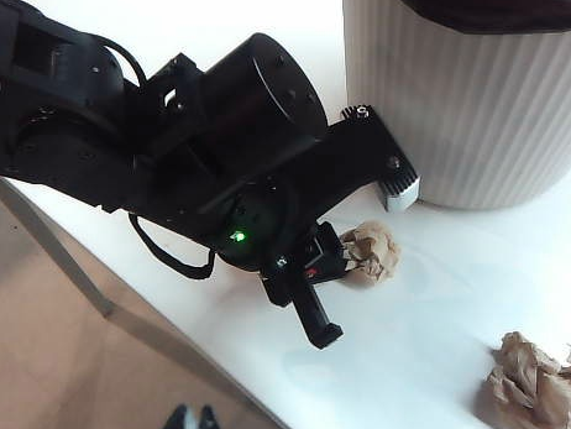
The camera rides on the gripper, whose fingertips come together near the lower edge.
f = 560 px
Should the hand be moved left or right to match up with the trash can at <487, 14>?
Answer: right
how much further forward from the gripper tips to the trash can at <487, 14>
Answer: approximately 21.2 centimeters
